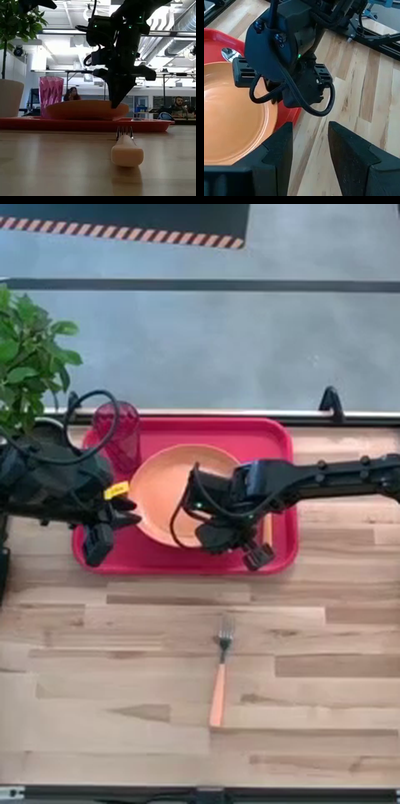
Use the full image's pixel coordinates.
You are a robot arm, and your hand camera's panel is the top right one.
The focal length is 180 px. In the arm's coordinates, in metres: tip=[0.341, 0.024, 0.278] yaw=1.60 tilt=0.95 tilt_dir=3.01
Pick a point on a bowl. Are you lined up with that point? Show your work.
Bowl: pixel (208, 120)
Spot straight below the gripper: (270, 187)
Gap right in the picture: about -0.137 m
Gap up in the picture: about 0.113 m
Picture right, in the arm's axes = (cos(yaw), sin(yaw)) = (cos(1.60), sin(1.60)) = (-0.029, 1.000)
Picture up, in the arm's axes = (-sin(yaw), cos(yaw)) = (-1.000, -0.029)
Move = gap right * picture right + gap up * picture up = -0.137 * (-0.029, 1.000) + 0.113 * (-1.000, -0.029) = (-0.109, -0.140) m
Goal = tip + move = (0.341, 0.024) + (-0.109, -0.140) = (0.232, -0.116) m
Length of the move = sqrt((-0.109)^2 + (-0.140)^2) = 0.177 m
Lined up (within 0.02 m)? 0.177 >= 0.02, so no
